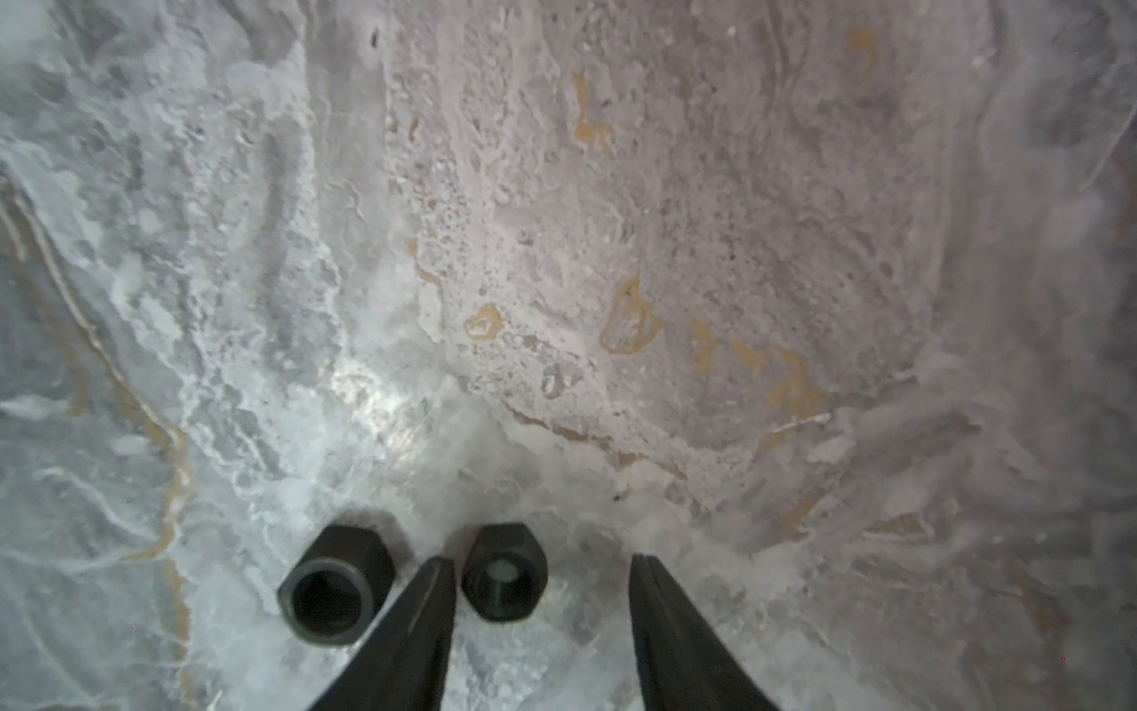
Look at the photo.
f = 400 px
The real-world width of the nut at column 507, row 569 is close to 1.9cm.
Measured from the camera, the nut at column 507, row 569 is 9.3cm away.
